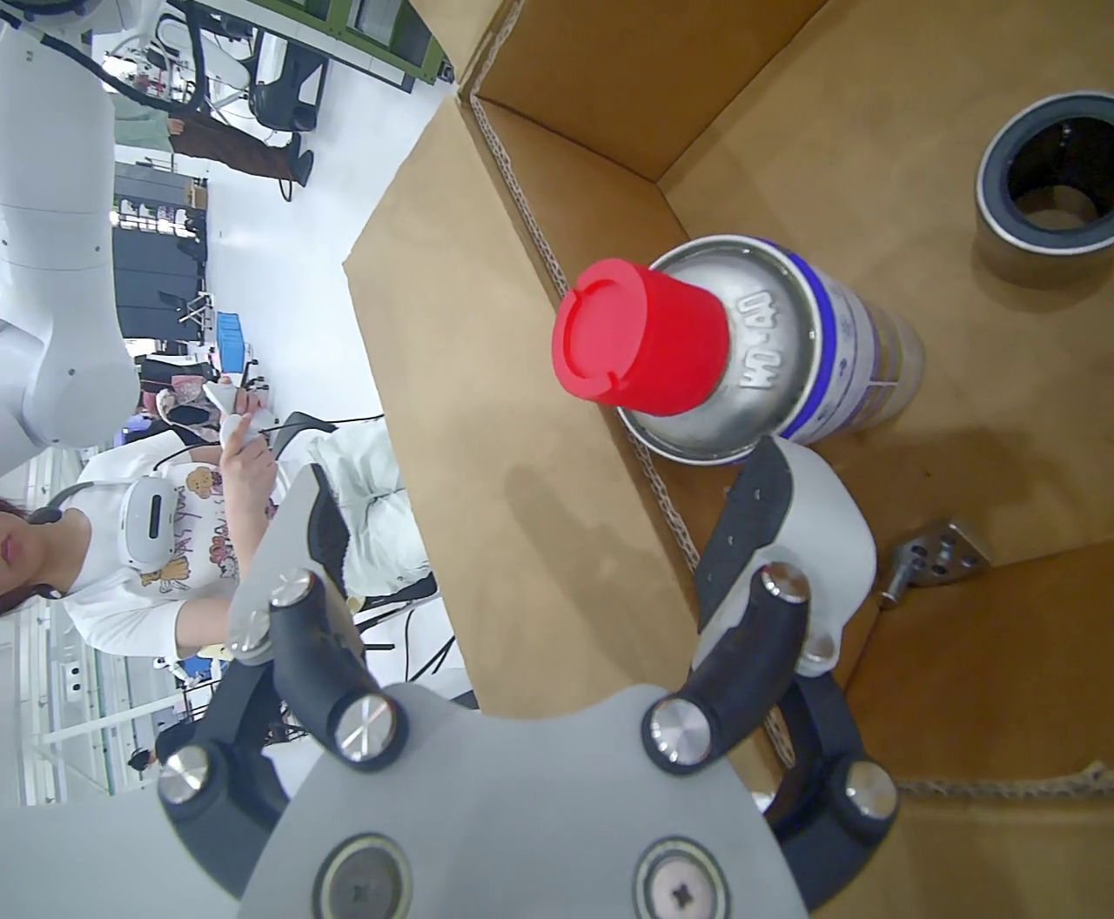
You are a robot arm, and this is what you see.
which way does the box at (628, 129) move in the image to get to the red cap at (640, 339), up or down?
Answer: down
If the robot picked up the box at (628, 129) and carried it to the red cap at (640, 339), would that object end up farther from the camera or closer to it than where it started?
Answer: closer
Given a maximum jaw aperture of 0.08 m, is the red cap at (640, 339) narrow enough to be grasped between the jaws?
Answer: Yes
